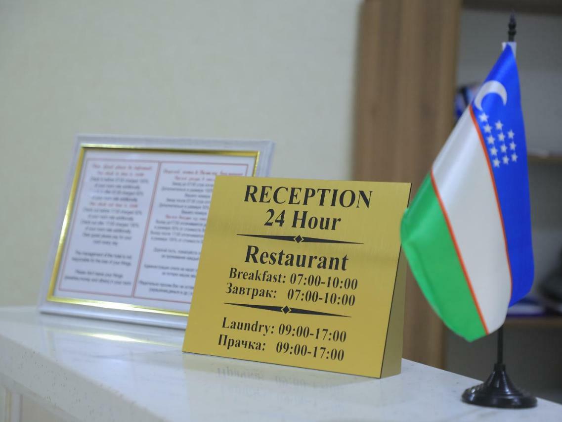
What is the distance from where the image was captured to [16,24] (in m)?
2.07

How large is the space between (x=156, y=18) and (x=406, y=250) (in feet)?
6.05

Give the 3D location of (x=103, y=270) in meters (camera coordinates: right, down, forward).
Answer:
(-0.33, 0.11, 1.09)

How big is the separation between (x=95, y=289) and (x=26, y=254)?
114 centimetres

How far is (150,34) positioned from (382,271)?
5.59 feet

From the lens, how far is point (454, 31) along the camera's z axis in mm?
2059

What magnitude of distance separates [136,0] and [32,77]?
1.50ft

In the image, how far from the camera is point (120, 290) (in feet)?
3.50

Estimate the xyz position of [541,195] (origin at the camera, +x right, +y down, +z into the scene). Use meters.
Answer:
(1.07, -0.07, 2.41)

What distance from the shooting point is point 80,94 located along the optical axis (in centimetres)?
212

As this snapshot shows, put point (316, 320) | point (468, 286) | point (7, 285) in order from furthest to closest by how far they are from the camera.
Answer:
point (7, 285)
point (316, 320)
point (468, 286)

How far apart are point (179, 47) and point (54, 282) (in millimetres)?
1307

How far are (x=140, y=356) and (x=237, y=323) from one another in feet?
0.46

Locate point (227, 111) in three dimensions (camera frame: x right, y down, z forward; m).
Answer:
(-0.20, -0.37, 2.22)

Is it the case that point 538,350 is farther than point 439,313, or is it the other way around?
point 538,350

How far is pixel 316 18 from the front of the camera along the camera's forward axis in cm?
226

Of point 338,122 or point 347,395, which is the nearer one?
point 347,395

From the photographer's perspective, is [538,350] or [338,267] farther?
[538,350]

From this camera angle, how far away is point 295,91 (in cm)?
226

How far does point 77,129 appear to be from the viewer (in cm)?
211

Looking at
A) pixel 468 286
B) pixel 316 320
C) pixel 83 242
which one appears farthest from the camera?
pixel 83 242

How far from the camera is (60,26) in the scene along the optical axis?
2.10 m

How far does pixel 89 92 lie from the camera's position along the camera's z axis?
212 cm
